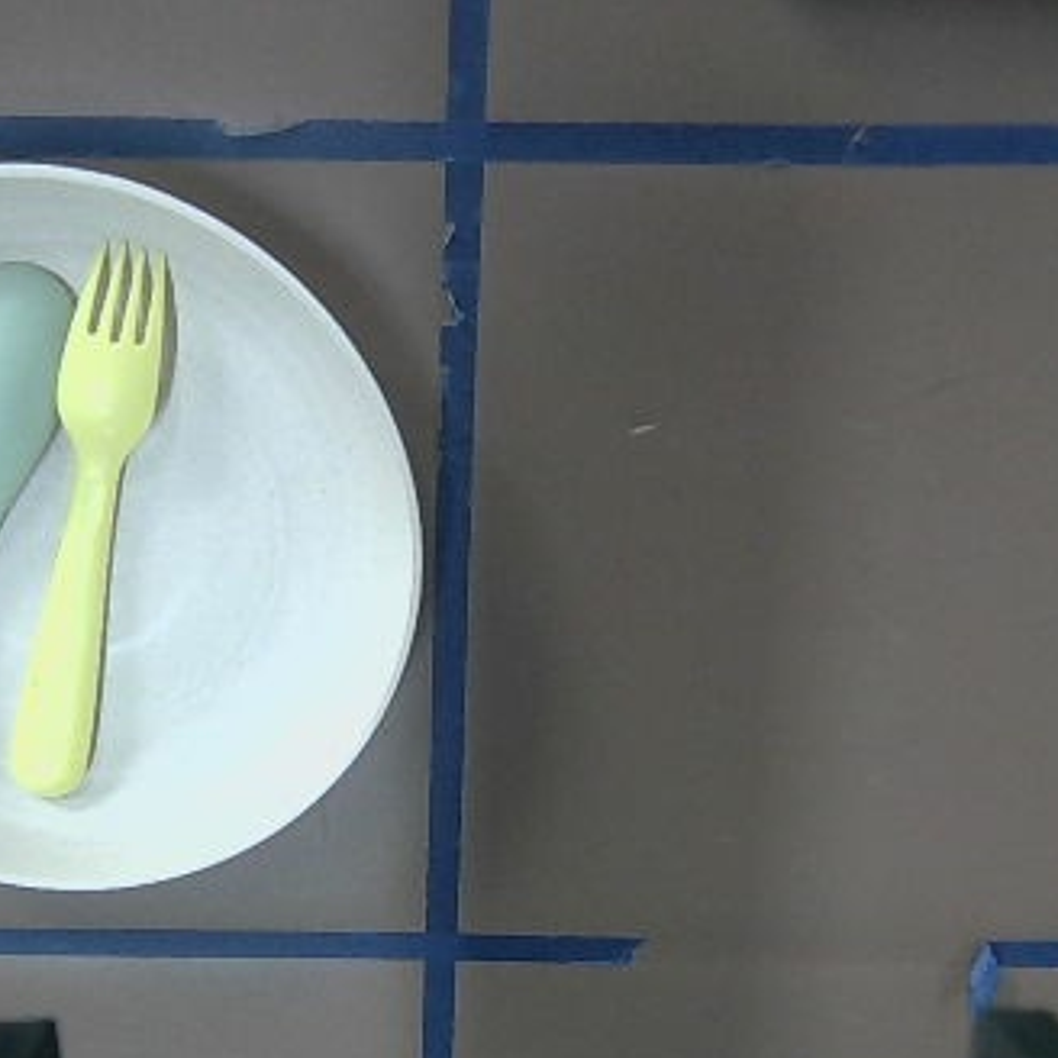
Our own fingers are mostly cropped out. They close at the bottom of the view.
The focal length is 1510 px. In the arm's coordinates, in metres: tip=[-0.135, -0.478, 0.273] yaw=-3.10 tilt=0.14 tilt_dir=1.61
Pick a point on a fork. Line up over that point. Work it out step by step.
Fork: at (108, 388)
Spot straight below the gripper: (465, 481)
Gap right in the picture ~ -0.093 m
Gap up in the picture ~ 0.030 m
Picture right, in the arm's axes = (cos(yaw), sin(yaw)) = (cos(-3.10), sin(-3.10)) = (-0.999, -0.042)
Picture up, in the arm's axes = (-sin(yaw), cos(yaw)) = (0.042, -0.999)
Move = gap right * picture right + gap up * picture up = -0.093 * (-0.999, -0.042) + 0.030 * (0.042, -0.999) = (0.094, -0.026) m
Goal = tip + move = (-0.135, -0.478) + (0.094, -0.026) = (-0.041, -0.504) m
Distance to move = sqrt(0.094**2 + (-0.026)**2) = 0.098 m
Lined up already (within 0.02 m)? 0.098 >= 0.02, so no
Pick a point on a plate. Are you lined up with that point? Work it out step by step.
Plate: at (266, 559)
Spot straight below the gripper: (465, 481)
Gap right in the picture ~ -0.056 m
Gap up in the picture ~ -0.021 m
Picture right, in the arm's axes = (cos(yaw), sin(yaw)) = (cos(-3.10), sin(-3.10)) = (-0.999, -0.042)
Picture up, in the arm's axes = (-sin(yaw), cos(yaw)) = (0.042, -0.999)
Move = gap right * picture right + gap up * picture up = -0.056 * (-0.999, -0.042) + (-0.021) * (0.042, -0.999) = (0.055, 0.023) m
Goal = tip + move = (-0.135, -0.478) + (0.055, 0.023) = (-0.080, -0.455) m
Distance to move = sqrt(0.055**2 + 0.023**2) = 0.060 m
Lined up (within 0.02 m)? 0.060 >= 0.02, so no
